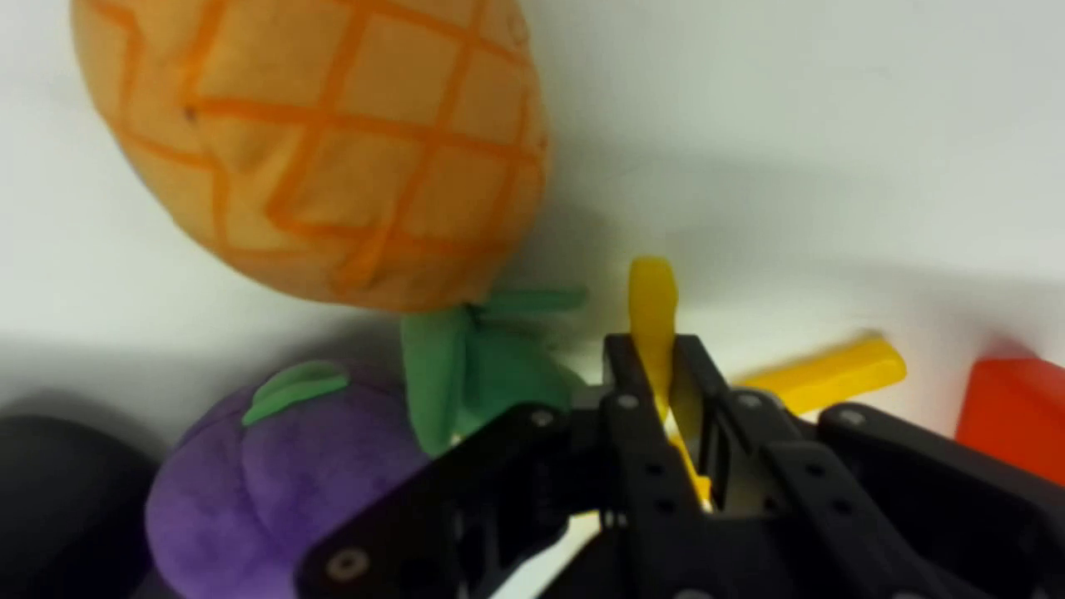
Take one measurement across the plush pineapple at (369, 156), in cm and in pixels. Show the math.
Real size ≈ 7.9 cm
Edge pixels: (126, 156), (548, 156)
Size in pixels = 548 - 126 = 422 px
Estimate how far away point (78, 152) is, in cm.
18.0
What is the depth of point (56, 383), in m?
0.211
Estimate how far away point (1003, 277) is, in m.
0.186
